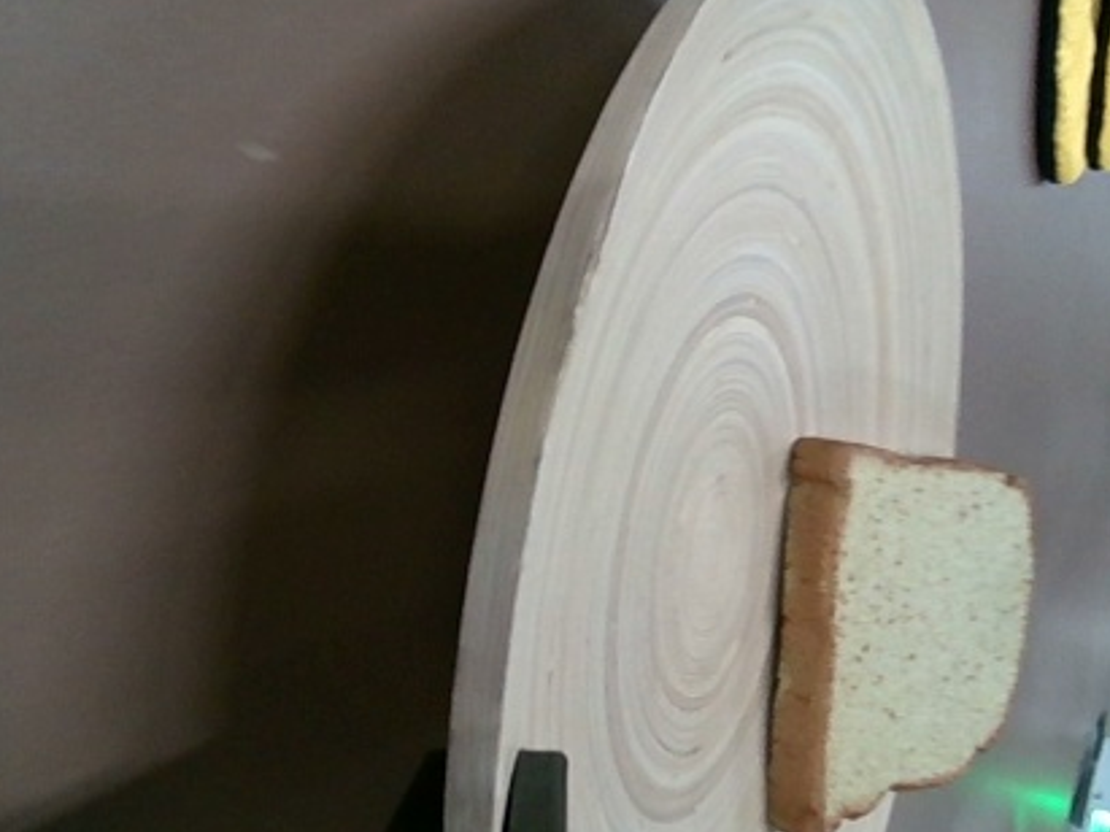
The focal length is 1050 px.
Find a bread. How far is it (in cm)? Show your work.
Pixel: (906, 552)
Edge pixels: (891, 788), (915, 456)
Span in pixels = √((915 - 891)² + (788 - 456)²) = 333 px
True span ≈ 10.3 cm
Distance from the camera = focal length · true span / span in pixels = 1050 · 10.3 / 333 = 32.5 cm
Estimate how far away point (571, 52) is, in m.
0.221
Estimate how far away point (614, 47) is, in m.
0.234
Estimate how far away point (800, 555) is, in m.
0.291
